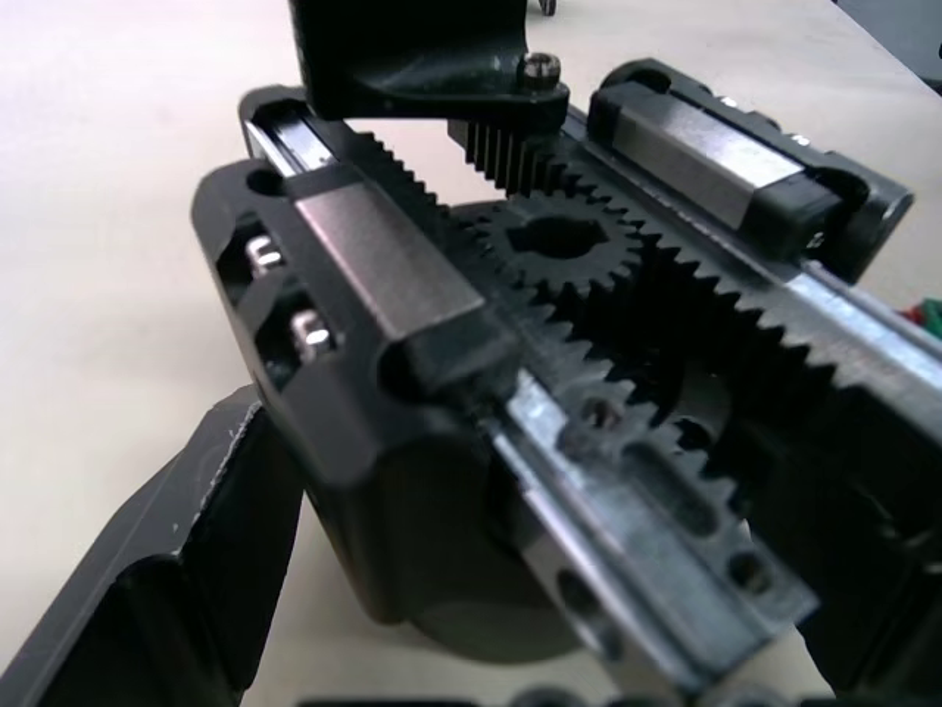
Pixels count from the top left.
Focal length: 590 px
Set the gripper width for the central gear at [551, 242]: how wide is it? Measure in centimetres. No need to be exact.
2 centimeters

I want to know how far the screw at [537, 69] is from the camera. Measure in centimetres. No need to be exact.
7 centimeters

